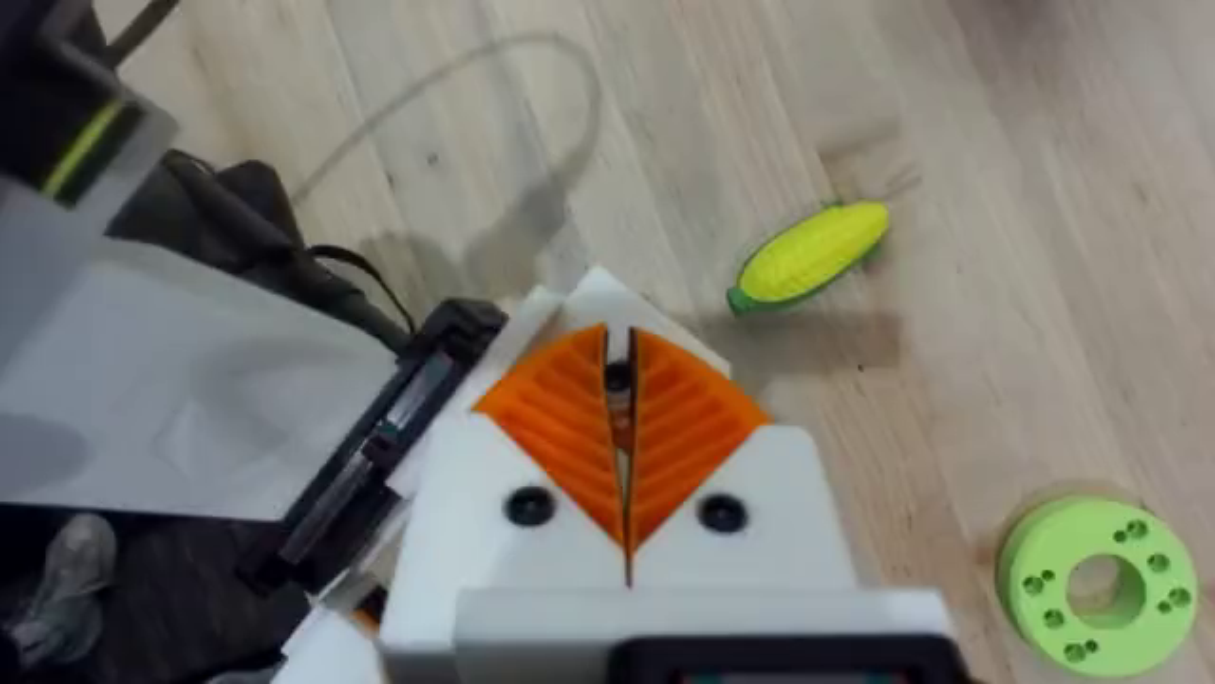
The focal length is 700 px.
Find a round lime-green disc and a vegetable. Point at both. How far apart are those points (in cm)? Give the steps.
Round lime-green disc: pixel (1083, 582), depth: about 36.6 cm
Vegetable: pixel (813, 255), depth: about 34.8 cm
Gap across the image: about 22.6 cm
Depth gap = 36.6 - 34.8 = 1.8 cm
Straight-line distance = sqrt(gap across the image^2 + depth gap^2) = sqrt(22.6^2 + 1.8^2) = 22.7 cm
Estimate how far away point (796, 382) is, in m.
0.38
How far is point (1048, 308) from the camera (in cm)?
36.9
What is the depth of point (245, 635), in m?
1.35
